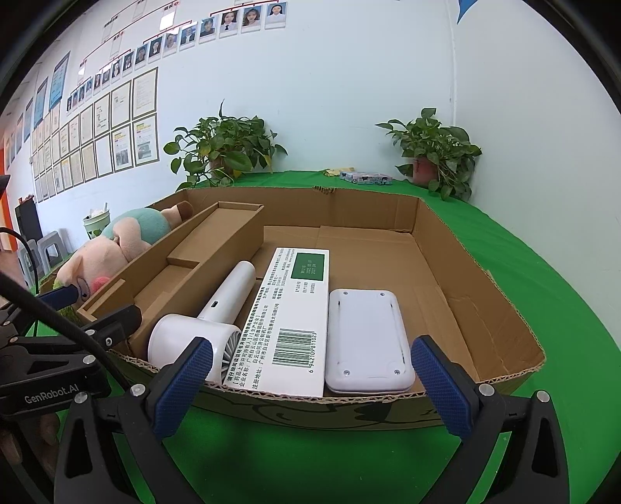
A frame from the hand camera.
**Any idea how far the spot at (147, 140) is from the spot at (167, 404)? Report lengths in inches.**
63.8 inches

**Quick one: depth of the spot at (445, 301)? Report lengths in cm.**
24.1 centimeters

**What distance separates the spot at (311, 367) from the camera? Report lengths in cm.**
13.9 centimeters

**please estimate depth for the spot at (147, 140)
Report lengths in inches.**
41.6 inches

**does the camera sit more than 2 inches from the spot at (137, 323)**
yes

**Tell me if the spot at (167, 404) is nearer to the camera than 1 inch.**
no

